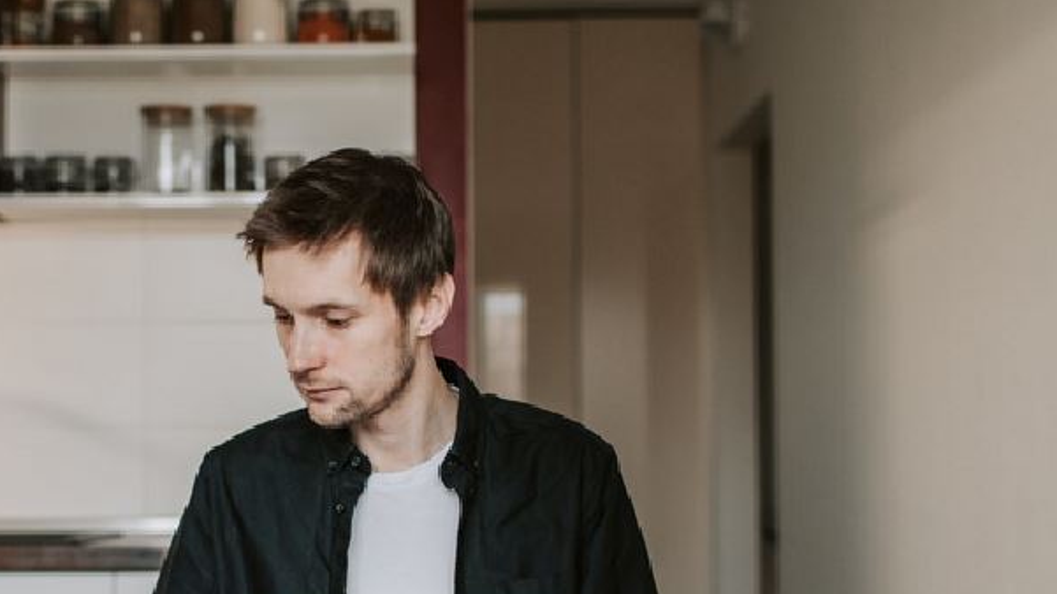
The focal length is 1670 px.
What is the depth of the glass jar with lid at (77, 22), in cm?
368.0
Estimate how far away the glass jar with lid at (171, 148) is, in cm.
363.3
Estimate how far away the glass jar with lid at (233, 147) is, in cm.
360.9
